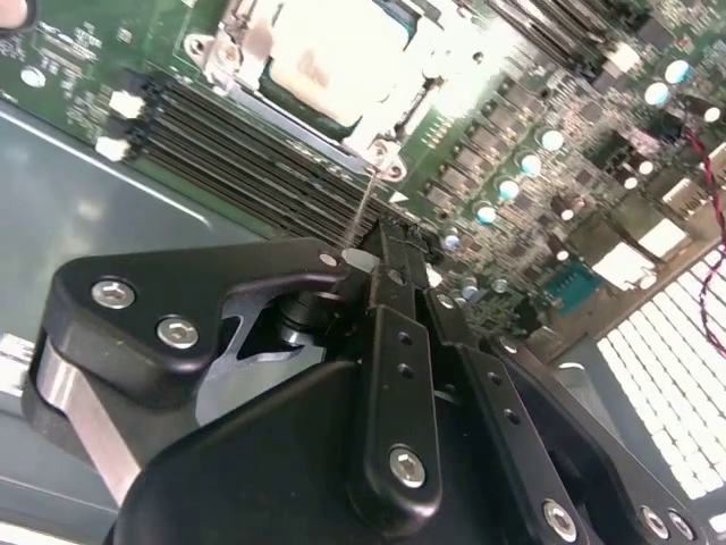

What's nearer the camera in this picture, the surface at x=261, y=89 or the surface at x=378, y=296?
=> The surface at x=378, y=296.
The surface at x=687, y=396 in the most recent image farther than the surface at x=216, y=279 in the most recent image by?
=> 77 millimeters.
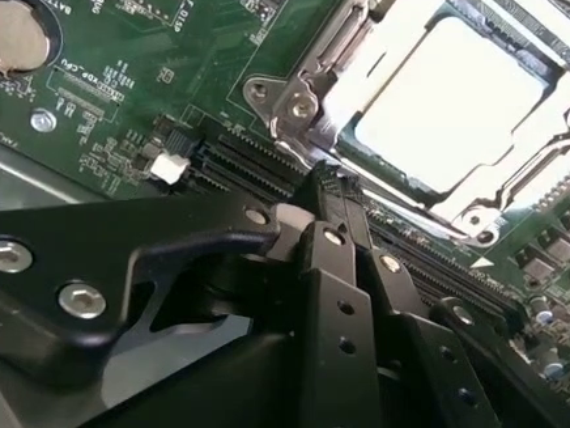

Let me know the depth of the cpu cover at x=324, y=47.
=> 144 millimeters.
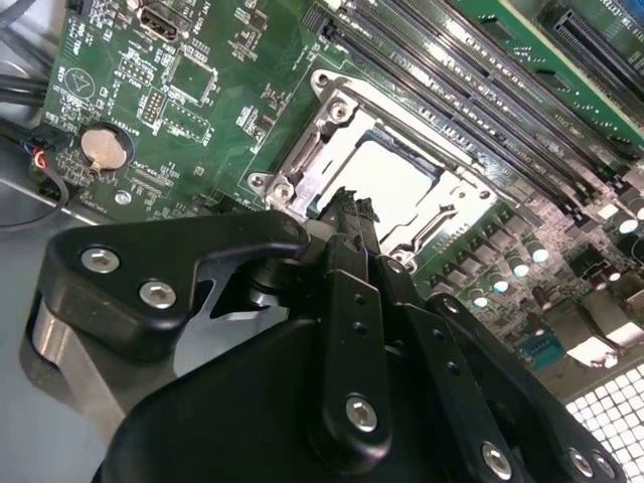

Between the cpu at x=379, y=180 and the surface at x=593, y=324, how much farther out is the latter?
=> 32 millimeters.
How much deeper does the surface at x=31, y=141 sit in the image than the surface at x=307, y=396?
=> 98 millimeters.
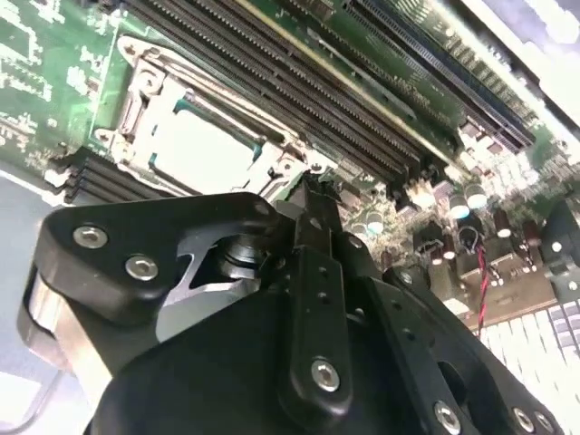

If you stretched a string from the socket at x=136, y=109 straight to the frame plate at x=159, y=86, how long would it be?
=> 19 millimeters.
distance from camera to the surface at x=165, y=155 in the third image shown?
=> 185 millimeters.
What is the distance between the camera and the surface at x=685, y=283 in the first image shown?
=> 182 millimeters.
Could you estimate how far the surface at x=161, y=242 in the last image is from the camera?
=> 78 millimeters.
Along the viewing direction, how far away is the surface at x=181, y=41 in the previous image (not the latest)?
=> 157 millimeters.
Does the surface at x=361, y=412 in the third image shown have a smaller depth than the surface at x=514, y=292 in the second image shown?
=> Yep.
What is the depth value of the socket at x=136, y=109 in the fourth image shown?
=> 160 millimeters.
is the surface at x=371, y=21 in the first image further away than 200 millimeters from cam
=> Nope.
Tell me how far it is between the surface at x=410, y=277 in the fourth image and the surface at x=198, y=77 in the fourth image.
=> 112 millimeters.
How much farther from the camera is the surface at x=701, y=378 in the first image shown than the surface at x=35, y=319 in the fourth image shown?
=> 87 millimeters.
